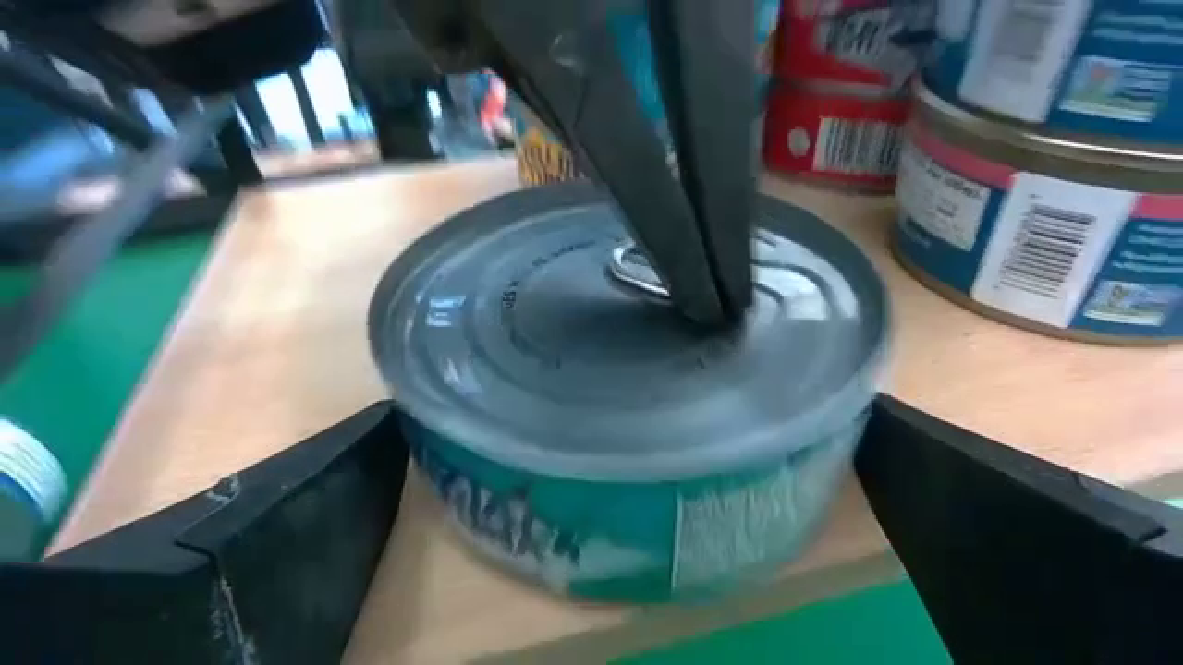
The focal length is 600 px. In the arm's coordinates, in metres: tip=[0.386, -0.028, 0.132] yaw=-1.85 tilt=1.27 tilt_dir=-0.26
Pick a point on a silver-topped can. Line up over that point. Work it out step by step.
Silver-topped can: pixel (568, 481)
Where the gripper would land: (648, 436)
Error right in the image ≈ -0.011 m
Error up in the image ≈ -0.029 m
Image right, in the arm's axes = (cos(yaw), sin(yaw)) = (cos(-1.85), sin(-1.85)) = (-0.276, -0.961)
Image up, in the arm's axes = (-sin(yaw), cos(yaw)) = (0.961, -0.276)
Move = error right × image right + error up × image up = -0.011 × (-0.276, -0.961) + (-0.029) × (0.961, -0.276) = (-0.025, 0.019) m
Goal = tip + move = (0.386, -0.028) + (-0.025, 0.019) = (0.361, -0.009) m
Length of the move = √((-0.025)² + 0.019²) = 0.031 m
Lined up to begin with (within 0.02 m)? 0.031 ≥ 0.02, so no
